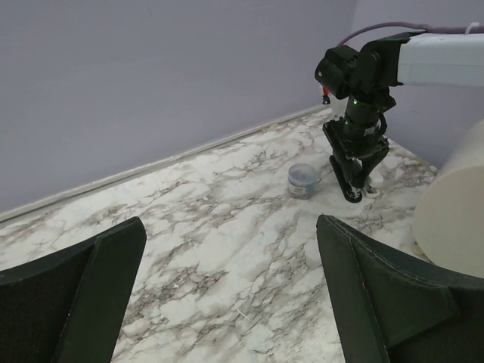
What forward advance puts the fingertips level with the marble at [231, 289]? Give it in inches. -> 4.1 in
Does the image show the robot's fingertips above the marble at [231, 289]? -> yes
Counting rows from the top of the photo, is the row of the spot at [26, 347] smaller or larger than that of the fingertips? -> larger
